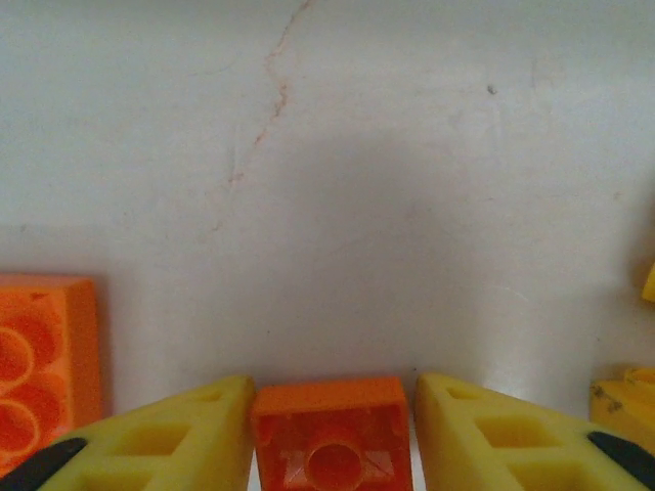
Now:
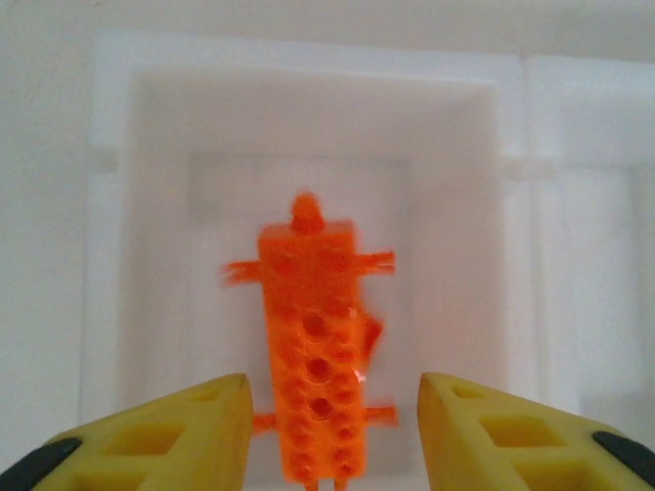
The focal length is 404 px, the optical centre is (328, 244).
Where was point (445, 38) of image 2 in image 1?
out of view
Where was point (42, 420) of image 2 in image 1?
out of view
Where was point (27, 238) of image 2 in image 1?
out of view
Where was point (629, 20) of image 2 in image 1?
out of view
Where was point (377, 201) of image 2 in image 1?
out of view
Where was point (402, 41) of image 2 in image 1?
out of view
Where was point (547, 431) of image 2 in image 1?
on the gripper
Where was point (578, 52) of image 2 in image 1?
out of view
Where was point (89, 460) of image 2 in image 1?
on the gripper
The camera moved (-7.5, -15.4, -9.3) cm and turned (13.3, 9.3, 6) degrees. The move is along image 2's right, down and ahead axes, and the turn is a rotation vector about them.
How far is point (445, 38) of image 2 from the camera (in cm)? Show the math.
Same point in image 1: out of view, so can't triangulate
Depth ≈ 19.8 cm
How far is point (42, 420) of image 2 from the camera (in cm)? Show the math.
Same point in image 1: out of view, so can't triangulate
Depth ≈ 16.2 cm
